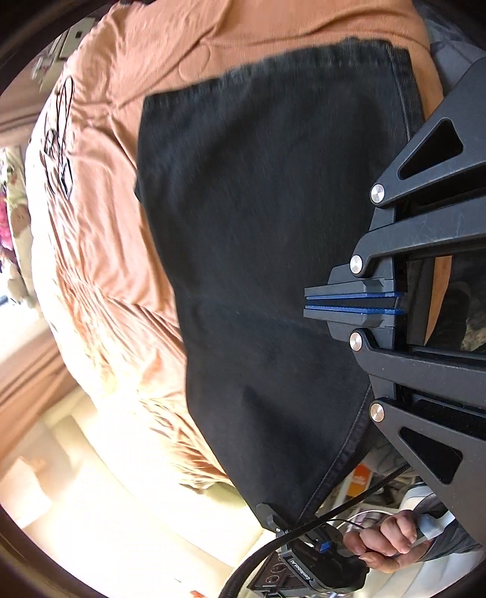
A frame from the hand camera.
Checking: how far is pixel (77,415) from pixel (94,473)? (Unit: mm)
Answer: 509 millimetres.
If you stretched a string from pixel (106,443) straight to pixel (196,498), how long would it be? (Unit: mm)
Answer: 651 millimetres.
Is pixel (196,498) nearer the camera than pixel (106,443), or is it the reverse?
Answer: Pixel (196,498).
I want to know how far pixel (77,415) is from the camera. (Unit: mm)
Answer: 1157 millimetres.
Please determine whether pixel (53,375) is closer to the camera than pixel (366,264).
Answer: No.
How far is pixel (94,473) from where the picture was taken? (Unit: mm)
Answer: 811 millimetres.
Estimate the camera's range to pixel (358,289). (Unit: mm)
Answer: 79 millimetres.
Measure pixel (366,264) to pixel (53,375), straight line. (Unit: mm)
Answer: 1836 millimetres.
